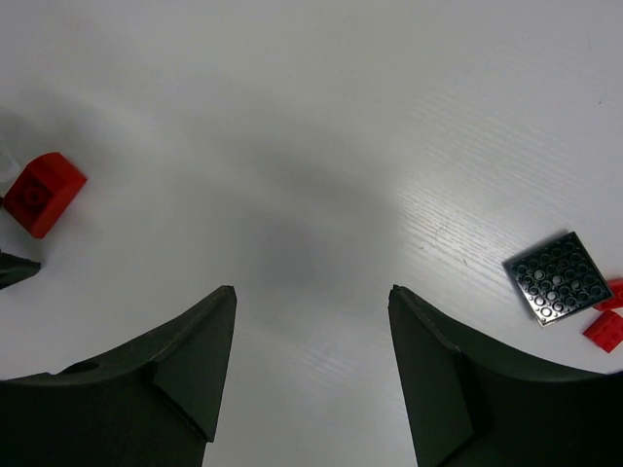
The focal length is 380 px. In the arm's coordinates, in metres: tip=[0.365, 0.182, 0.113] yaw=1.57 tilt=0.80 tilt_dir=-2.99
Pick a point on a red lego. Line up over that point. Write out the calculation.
Red lego: at (51, 182)
Where the gripper would land: (340, 255)
Gap right in the image ≈ -0.210 m
Gap up in the image ≈ 0.054 m
Image right, in the arm's axes = (cos(yaw), sin(yaw)) = (cos(1.57), sin(1.57)) = (0.001, 1.000)
Image up, in the arm's axes = (-sin(yaw), cos(yaw)) = (-1.000, 0.001)
Move = gap right × image right + gap up × image up = -0.210 × (0.001, 1.000) + 0.054 × (-1.000, 0.001) = (-0.054, -0.210) m
Target = tip + move = (0.365, 0.182) + (-0.054, -0.210) = (0.311, -0.028) m
Length of the move = √((-0.054)² + (-0.210)²) = 0.217 m
Lined up already (within 0.02 m)? 0.217 ≥ 0.02, so no
